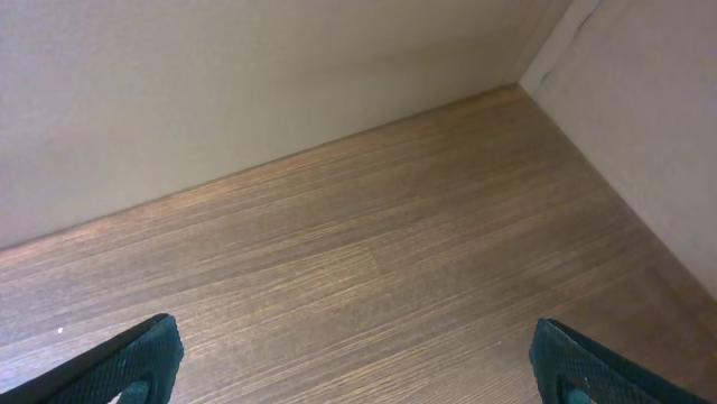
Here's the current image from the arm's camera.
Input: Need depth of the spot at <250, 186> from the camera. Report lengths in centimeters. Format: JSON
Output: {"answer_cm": 42.0}
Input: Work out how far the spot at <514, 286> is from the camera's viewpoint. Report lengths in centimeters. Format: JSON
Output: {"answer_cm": 38.3}
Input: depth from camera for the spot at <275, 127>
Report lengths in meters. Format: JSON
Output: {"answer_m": 0.387}
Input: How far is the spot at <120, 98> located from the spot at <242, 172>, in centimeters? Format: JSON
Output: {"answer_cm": 16.2}
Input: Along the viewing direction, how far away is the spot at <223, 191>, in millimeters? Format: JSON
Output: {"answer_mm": 415}
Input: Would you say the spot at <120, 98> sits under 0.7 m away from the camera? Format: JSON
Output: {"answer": true}
